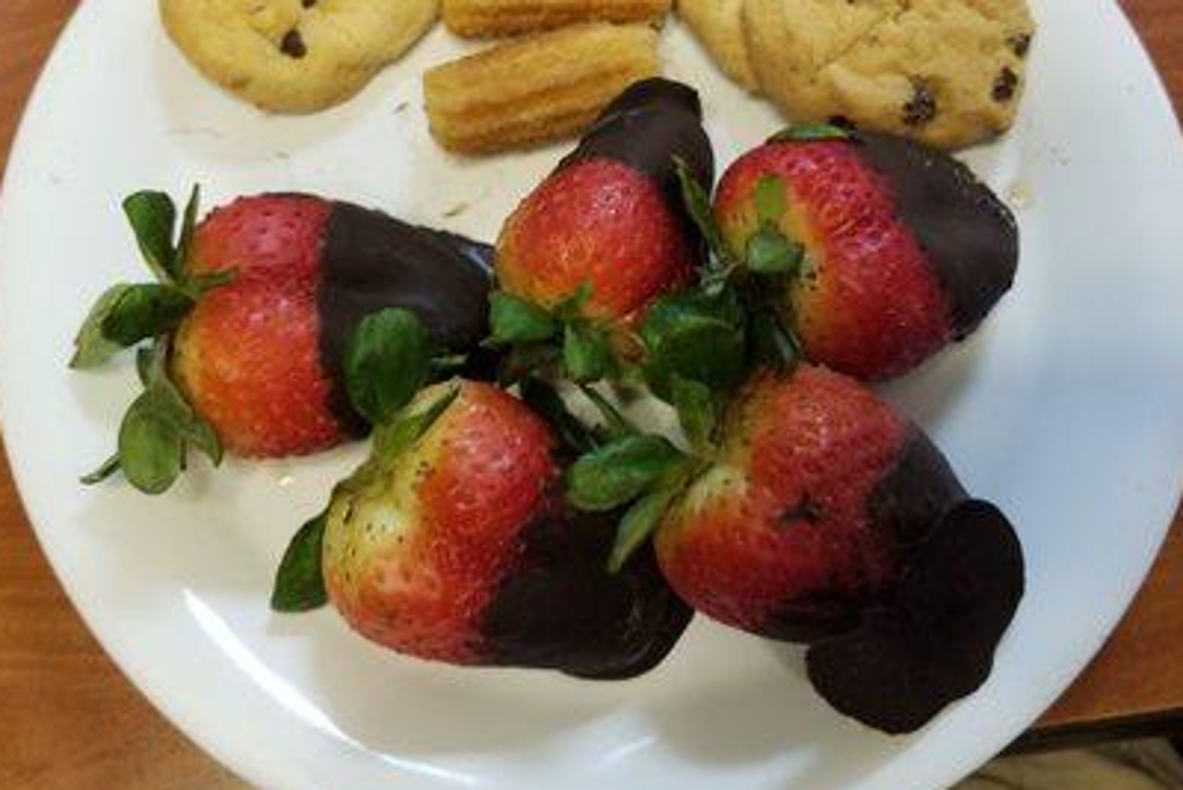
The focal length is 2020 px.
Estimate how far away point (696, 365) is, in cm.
35.4
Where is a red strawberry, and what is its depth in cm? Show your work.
Position in the image: (267, 323)
Edges: (75, 365), (486, 247)
Span in pixels = √((486 - 75)² + (365 - 247)²) = 428 px
Physical span ≈ 8.1 cm
Depth = focal length × physical span / span in pixels = 2020 × 8.1 / 428 = 38.2 cm
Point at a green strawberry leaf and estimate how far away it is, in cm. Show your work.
Position in the image: (619, 471)
Edges: (569, 495), (675, 448)
Span in pixels = √((675 - 569)² + (495 - 448)²) = 116 px
Physical span ≈ 2.0 cm
Depth = focal length × physical span / span in pixels = 2020 × 2.0 / 116 = 34.8 cm
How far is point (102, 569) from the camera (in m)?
0.404
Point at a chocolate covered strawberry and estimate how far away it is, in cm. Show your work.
Position in the image: (823, 537)
Edges: (628, 436), (995, 637)
Span in pixels = √((995 - 628)² + (637 - 436)²) = 418 px
Physical span ≈ 7.4 cm
Depth = focal length × physical span / span in pixels = 2020 × 7.4 / 418 = 35.8 cm
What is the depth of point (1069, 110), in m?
0.446
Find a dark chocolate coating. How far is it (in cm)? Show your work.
Position in the image: (927, 625)
Edges: (853, 717), (1012, 528)
Span in pixels = √((1012 - 853)² + (717 - 528)²) = 247 px
Physical span ≈ 4.4 cm
Depth = focal length × physical span / span in pixels = 2020 × 4.4 / 247 = 36.0 cm
